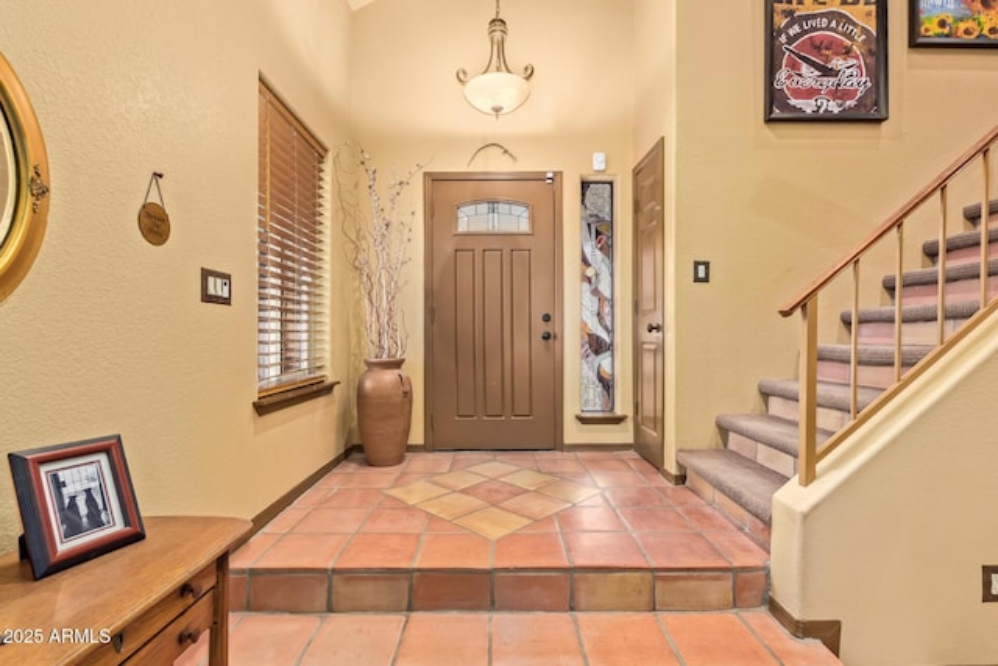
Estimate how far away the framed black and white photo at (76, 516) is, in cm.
97.4
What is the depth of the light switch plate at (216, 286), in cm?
177.6
